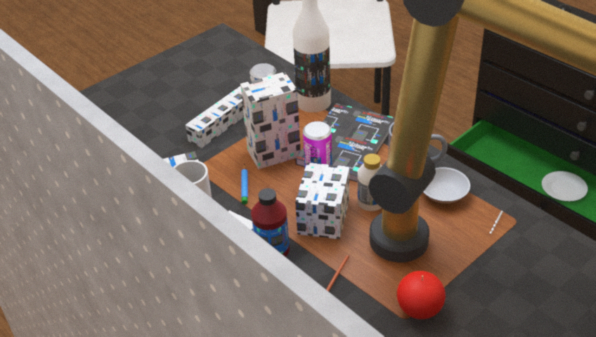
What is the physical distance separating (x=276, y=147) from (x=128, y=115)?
0.382 m

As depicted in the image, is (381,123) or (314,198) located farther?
(381,123)

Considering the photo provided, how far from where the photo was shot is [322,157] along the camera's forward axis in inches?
59.31

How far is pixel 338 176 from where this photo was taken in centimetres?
146.8

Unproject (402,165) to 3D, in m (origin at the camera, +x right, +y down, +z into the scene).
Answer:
(0.167, -0.005, 1.289)

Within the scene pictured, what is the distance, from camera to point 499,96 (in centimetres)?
265.5

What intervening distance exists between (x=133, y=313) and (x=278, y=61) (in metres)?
0.975

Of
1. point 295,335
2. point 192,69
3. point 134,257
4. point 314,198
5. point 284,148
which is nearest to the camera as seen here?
point 295,335

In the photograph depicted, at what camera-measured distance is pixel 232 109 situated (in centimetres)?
171.1

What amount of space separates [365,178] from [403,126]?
0.250 m

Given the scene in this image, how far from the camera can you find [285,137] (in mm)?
1596

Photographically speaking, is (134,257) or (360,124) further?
(360,124)

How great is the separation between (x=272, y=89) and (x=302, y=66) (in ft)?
0.555

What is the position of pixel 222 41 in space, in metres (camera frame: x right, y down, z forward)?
(-0.186, -0.315, 1.992)

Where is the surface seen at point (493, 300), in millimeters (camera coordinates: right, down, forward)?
(325, 221, 1344)

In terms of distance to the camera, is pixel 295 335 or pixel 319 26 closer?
pixel 295 335

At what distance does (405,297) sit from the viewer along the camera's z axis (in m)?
1.286

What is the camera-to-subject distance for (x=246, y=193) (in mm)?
1551

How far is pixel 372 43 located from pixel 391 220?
1448mm

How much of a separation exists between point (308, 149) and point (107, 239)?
0.581 meters

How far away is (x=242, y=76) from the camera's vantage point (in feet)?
6.145

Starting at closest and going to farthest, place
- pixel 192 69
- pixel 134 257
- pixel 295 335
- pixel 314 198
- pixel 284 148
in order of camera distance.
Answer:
1. pixel 295 335
2. pixel 134 257
3. pixel 314 198
4. pixel 284 148
5. pixel 192 69

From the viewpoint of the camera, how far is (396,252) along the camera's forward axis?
139.4 cm
